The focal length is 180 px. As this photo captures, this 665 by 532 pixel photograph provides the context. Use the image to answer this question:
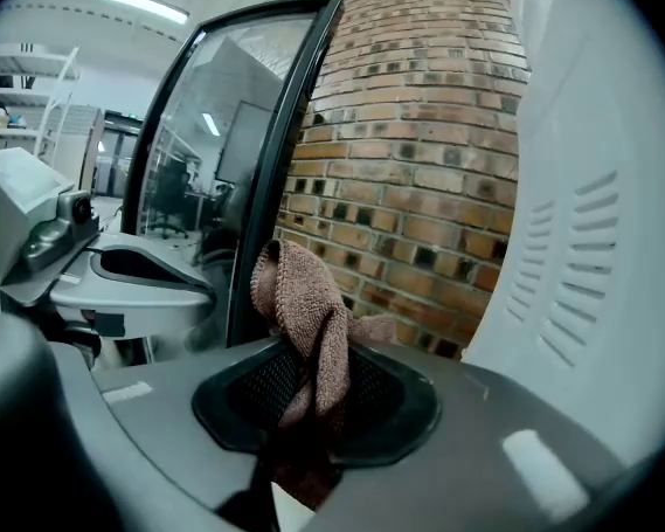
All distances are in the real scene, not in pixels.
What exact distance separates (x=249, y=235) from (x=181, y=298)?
134mm

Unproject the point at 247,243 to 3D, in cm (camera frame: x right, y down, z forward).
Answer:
(-10.9, -2.7, 20.9)

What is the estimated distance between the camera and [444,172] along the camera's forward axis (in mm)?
330

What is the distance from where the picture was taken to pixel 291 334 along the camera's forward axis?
87 millimetres

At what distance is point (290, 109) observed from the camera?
17.0 cm

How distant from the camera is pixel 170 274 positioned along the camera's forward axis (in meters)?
0.099

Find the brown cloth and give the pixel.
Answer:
(305, 306)

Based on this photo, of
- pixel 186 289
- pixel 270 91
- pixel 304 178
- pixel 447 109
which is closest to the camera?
pixel 186 289

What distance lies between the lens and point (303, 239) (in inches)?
21.09

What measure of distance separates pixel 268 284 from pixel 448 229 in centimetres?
38.5

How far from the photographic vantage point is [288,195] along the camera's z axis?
0.556 metres

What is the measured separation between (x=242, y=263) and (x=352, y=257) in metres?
0.300

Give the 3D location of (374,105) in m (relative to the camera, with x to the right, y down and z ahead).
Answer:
(0.128, -0.444, 0.379)

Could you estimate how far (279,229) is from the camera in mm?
584

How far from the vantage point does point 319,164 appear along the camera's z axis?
0.484 m

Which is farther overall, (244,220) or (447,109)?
(447,109)

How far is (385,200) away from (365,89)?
368 mm

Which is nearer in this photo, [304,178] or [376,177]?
[376,177]
